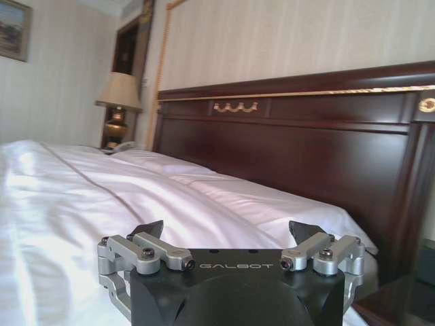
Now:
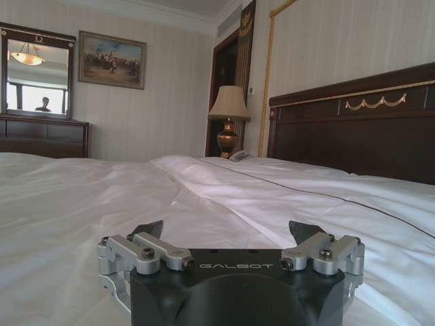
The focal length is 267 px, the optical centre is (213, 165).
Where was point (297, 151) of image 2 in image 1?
[176, 146]
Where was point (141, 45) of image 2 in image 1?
[23, 9]
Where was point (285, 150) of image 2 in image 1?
[167, 145]
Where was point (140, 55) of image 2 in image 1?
[22, 20]
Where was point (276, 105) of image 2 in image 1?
[163, 99]
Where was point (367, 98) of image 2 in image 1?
[230, 102]
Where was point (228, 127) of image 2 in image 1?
[117, 116]
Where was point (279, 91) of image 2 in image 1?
[167, 85]
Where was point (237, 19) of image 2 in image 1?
[140, 5]
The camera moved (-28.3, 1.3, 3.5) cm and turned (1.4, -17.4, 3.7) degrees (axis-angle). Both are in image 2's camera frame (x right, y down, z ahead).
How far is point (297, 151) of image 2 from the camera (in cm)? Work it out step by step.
Same point in image 1: (176, 146)
Lens distortion: small
With the camera's turn undone = (176, 146) rotated by (-1.4, 17.4, -3.7) degrees = (257, 152)
Shift in x = 257 − 297 = -40 px
Pixels from centre = 257 − 213 = 44 px
Depth = (focal length × move right − pixels from centre × move ahead) ÷ shift = (267 × (-28.3) − 44 × 3.5) ÷ (-40) = (-7556.1 − 154) ÷ (-40) = -7710.1 ÷ (-40) = 192.8 cm
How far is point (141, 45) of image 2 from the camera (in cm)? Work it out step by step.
Same point in image 1: (23, 9)
Lens distortion: small
With the camera's turn undone = (23, 9) rotated by (-1.4, 17.4, -3.7) degrees = (120, 48)
Shift in x = 120 − 141 = -21 px
Pixels from centre = 120 − 213 = -93 px
Depth = (focal length × move right − pixels from centre × move ahead) ÷ shift = (267 × (-28.3) − (-93) × 3.5) ÷ (-21) = (-7556.1 − (-325.5)) ÷ (-21) = -7230.6 ÷ (-21) = 344.3 cm
